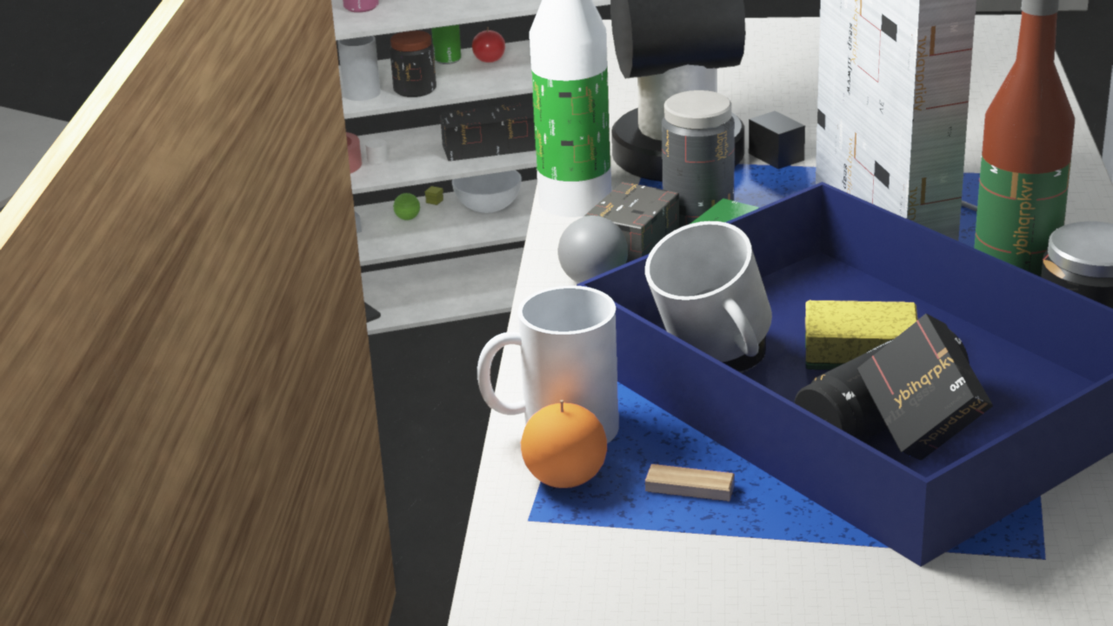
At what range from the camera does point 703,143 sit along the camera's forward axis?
5.801 ft

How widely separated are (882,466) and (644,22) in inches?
26.32

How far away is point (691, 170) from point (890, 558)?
0.55 metres

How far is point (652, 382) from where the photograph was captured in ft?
5.05

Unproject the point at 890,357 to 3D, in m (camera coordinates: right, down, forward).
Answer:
(0.259, 0.035, 1.416)

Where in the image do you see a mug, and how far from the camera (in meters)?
(704, 270), 1.581 meters

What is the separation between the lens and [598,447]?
1.42 m

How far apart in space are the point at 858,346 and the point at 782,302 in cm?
13.8

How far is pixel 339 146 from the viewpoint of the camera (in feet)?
7.98

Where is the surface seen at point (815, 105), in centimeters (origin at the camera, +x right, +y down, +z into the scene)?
(29.5, -23.7, 208.4)

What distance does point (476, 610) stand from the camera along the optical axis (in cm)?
131.9

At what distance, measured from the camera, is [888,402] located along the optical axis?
140.6cm

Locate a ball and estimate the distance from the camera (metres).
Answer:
[591, 248], 1.690 metres

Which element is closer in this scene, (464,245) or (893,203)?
(893,203)

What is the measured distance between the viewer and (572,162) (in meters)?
1.83

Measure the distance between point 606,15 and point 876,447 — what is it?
3.70 metres

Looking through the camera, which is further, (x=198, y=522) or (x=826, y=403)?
(x=198, y=522)

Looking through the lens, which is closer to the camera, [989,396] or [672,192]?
[989,396]

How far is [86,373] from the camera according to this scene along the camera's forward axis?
1.46 meters
